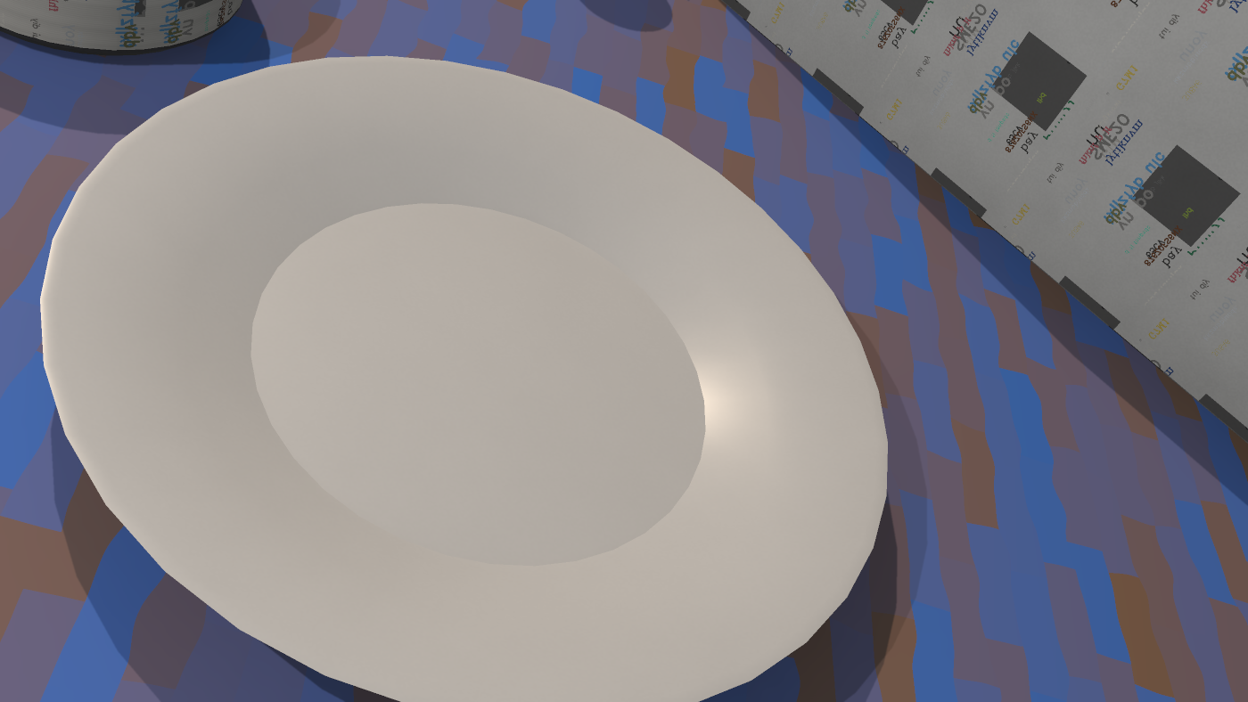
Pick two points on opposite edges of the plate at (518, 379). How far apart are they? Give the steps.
Actual size ≈ 18.9 cm
Endpoints: (48, 379), (874, 379)
Apparent size = 874 - 48 = 826 px
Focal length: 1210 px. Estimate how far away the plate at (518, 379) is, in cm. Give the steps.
Distance = focal length * actual size / apparent size = 1210 * 18.9 / 826 = 27.7 cm
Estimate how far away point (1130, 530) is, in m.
0.33
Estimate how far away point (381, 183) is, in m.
0.31
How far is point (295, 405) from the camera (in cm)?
26.0
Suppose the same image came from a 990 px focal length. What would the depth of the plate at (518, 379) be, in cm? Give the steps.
Distance = focal length * actual size / apparent size = 990 * 18.9 / 826 = 22.7 cm
